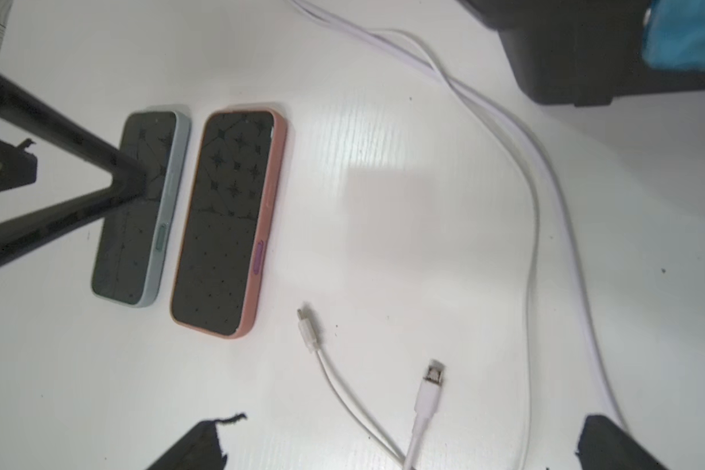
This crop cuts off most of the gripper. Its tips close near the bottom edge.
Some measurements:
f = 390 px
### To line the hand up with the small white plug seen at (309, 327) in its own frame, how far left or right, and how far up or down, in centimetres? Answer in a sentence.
You'd move 5.6 centimeters to the left and 7.2 centimeters down.

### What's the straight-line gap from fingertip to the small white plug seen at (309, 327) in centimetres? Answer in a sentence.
Distance is 15.5 centimeters.

